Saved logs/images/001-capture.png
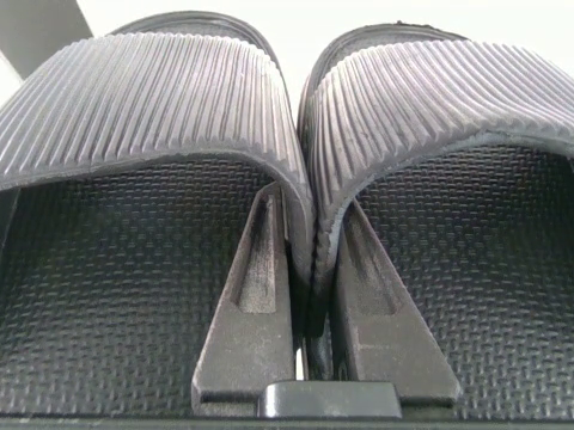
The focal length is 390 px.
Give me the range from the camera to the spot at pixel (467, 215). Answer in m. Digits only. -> 0.134
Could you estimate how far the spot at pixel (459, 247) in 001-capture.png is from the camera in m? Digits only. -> 0.131
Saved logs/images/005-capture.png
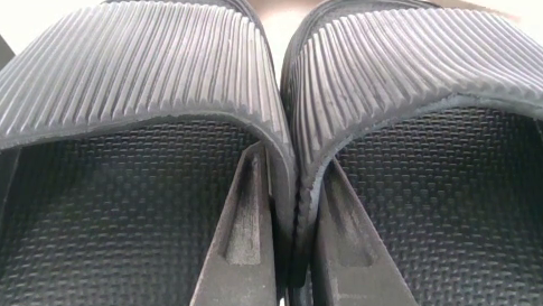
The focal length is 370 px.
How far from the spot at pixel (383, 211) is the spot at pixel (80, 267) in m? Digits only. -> 0.107
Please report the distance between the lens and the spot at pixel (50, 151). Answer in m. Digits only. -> 0.134
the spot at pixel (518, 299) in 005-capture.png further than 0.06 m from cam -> Yes.
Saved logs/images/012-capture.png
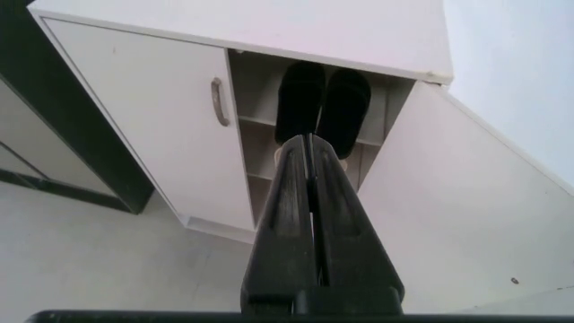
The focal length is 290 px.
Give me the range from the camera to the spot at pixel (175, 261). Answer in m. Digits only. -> 1.027
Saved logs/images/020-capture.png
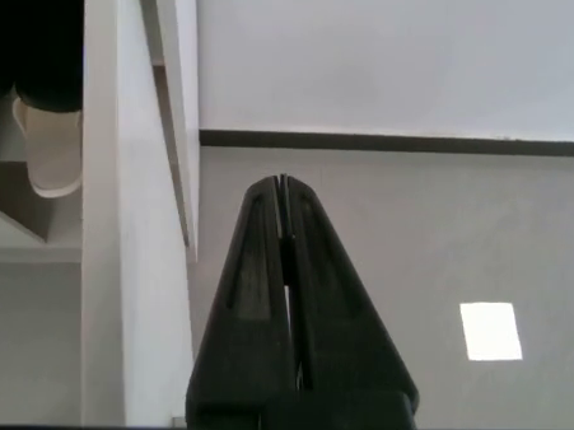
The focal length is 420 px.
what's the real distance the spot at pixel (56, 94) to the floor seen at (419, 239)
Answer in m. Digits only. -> 0.870
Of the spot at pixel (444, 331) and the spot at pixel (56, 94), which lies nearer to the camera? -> spot at pixel (56, 94)
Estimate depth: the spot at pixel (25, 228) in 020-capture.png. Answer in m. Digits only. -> 0.704
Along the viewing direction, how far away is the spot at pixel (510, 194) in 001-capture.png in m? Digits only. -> 0.136
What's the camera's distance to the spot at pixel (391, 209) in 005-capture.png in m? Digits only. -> 0.130
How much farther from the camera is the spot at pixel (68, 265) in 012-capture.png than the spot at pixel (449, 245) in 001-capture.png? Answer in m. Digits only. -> 0.900
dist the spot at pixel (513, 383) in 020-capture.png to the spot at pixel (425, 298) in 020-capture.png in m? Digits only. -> 0.272
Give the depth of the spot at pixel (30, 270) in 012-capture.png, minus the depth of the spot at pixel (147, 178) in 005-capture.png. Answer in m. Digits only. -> 0.895
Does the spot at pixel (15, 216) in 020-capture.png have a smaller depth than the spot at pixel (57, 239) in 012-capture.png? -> Yes.
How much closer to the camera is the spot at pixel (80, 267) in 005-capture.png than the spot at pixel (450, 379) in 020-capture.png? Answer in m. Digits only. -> 0.835
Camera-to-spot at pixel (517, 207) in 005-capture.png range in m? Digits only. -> 0.133
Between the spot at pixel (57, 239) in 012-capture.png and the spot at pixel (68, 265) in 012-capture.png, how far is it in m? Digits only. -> 0.122
